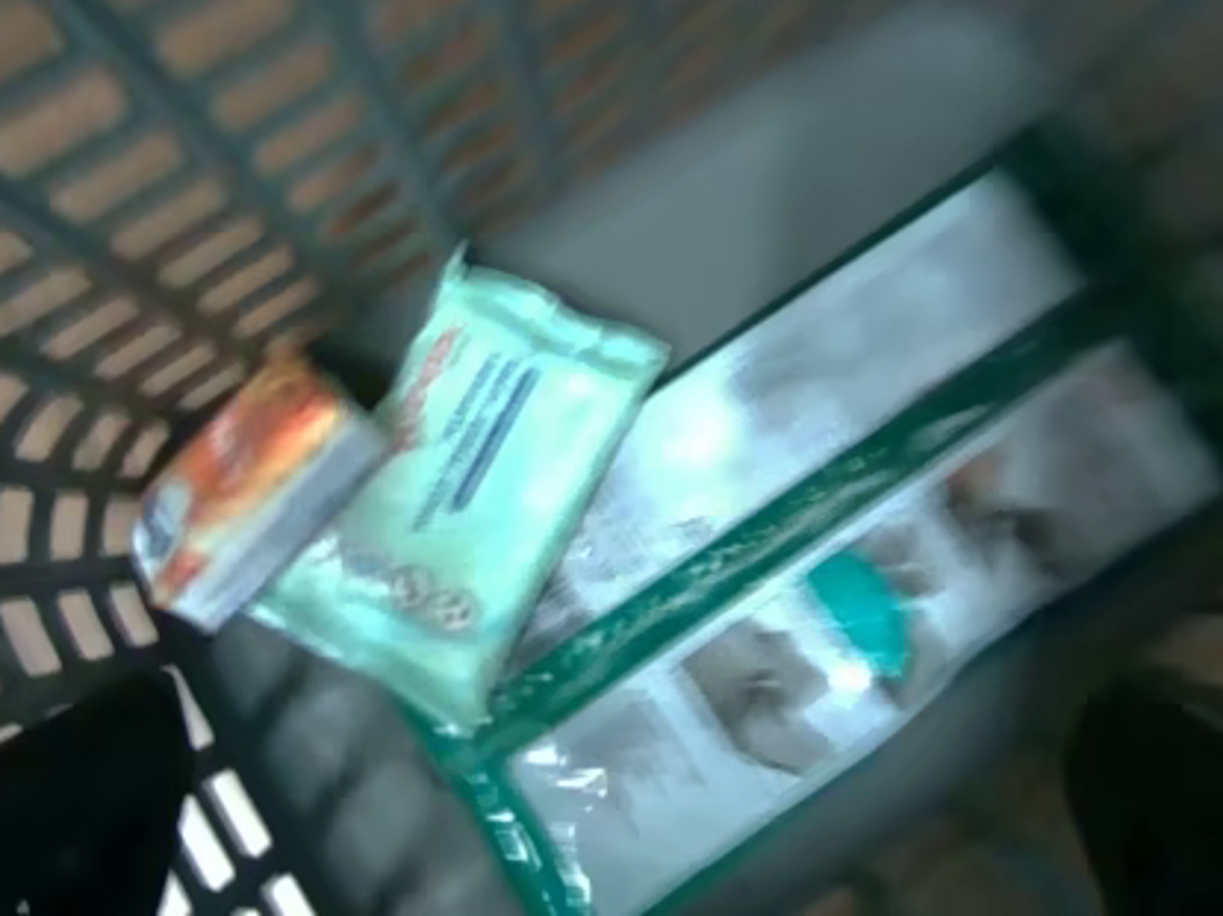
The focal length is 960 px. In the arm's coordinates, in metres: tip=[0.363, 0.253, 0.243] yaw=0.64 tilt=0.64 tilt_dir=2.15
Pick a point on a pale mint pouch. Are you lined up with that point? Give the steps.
Pale mint pouch: at (411, 587)
Where the gripper would land if lowered vertically: (590, 614)
Error right in the picture: about -0.055 m
Error up in the picture: about 0.008 m
Picture right, in the arm's axes = (cos(yaw), sin(yaw)) = (cos(0.64), sin(0.64)) = (0.802, 0.597)
Picture up, in the arm's axes = (-sin(yaw), cos(yaw)) = (-0.597, 0.802)
Move = error right * picture right + error up * picture up = -0.055 * (0.802, 0.597) + 0.008 * (-0.597, 0.802) = (-0.049, -0.026) m
Goal = tip + move = (0.363, 0.253) + (-0.049, -0.026) = (0.314, 0.227) m
Distance to move = sqrt((-0.049)^2 + (-0.026)^2) = 0.055 m
Lined up (within 0.02 m)? 0.055 >= 0.02, so no
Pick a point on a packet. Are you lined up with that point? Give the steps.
Packet: at (284, 455)
Where the gripper would land if lowered vertically: (590, 614)
Error right in the picture: about -0.086 m
Error up in the picture: about 0.045 m
Picture right, in the arm's axes = (cos(yaw), sin(yaw)) = (cos(0.64), sin(0.64)) = (0.802, 0.597)
Picture up, in the arm's axes = (-sin(yaw), cos(yaw)) = (-0.597, 0.802)
Move = error right * picture right + error up * picture up = -0.086 * (0.802, 0.597) + 0.045 * (-0.597, 0.802) = (-0.096, -0.015) m
Goal = tip + move = (0.363, 0.253) + (-0.096, -0.015) = (0.267, 0.238) m
Distance to move = sqrt((-0.096)^2 + (-0.015)^2) = 0.097 m
Lined up (within 0.02 m)? 0.097 >= 0.02, so no
